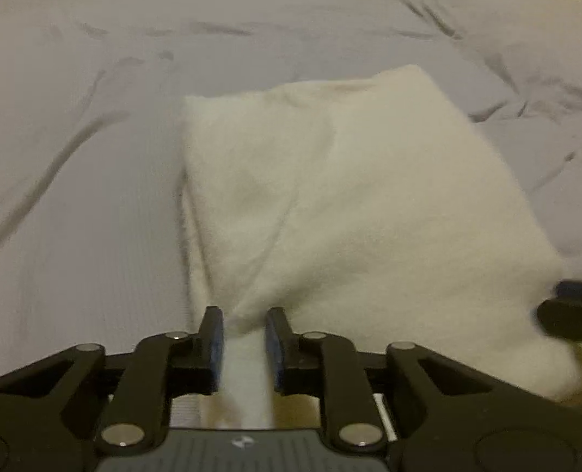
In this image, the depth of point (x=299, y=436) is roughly 6 centimeters.
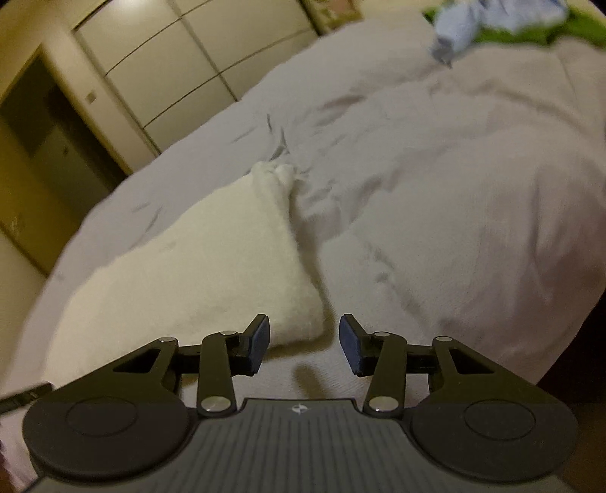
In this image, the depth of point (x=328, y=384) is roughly 18 centimeters.
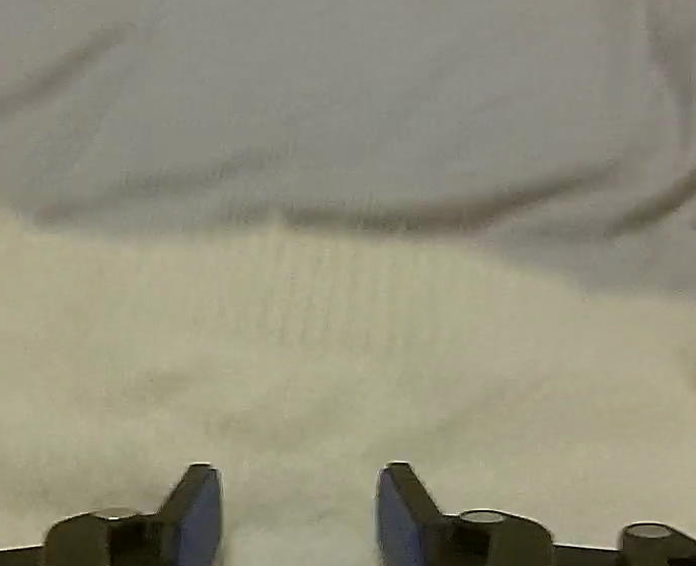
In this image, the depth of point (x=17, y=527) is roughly 14 centimeters.
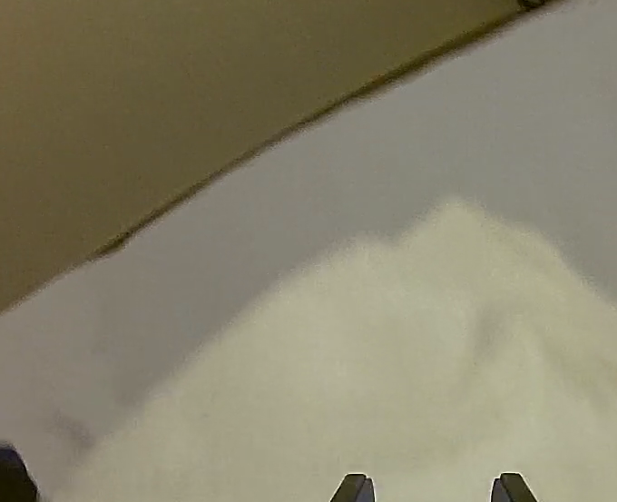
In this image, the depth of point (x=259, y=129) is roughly 127 centimeters.
